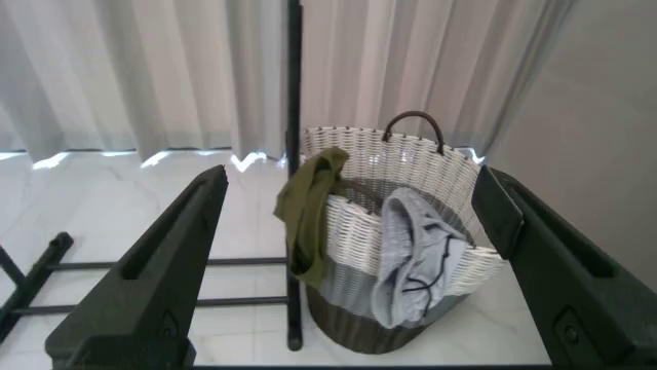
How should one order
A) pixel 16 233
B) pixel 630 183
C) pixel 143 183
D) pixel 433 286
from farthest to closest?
1. pixel 143 183
2. pixel 16 233
3. pixel 630 183
4. pixel 433 286

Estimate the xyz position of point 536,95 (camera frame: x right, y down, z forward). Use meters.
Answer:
(0.750, -0.322, 1.167)

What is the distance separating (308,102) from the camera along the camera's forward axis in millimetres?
1426

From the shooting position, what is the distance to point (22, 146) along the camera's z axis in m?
1.371

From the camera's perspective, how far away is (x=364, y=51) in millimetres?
1337

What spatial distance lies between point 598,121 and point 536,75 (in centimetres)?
31.2

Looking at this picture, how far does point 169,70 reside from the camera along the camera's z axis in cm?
128.5

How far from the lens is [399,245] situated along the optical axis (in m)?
0.512

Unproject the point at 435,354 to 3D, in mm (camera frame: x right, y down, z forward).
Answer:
(282, 432, 843)

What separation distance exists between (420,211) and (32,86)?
152.0 centimetres

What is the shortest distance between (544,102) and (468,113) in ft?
1.534

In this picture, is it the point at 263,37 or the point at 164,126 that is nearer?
the point at 263,37

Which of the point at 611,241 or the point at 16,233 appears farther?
the point at 16,233

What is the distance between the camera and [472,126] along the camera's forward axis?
1.634 metres

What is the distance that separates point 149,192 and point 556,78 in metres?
1.502

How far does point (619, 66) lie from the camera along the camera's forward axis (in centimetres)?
90.0

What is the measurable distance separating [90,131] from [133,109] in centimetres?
27.6

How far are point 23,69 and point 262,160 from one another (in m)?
0.935

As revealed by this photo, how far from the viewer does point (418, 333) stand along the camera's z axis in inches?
31.73

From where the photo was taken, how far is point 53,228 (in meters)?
1.078

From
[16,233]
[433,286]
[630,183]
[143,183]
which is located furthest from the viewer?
[143,183]

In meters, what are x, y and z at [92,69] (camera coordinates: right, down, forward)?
(-0.882, -0.440, 1.240)

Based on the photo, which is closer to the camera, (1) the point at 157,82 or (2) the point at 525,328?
(2) the point at 525,328
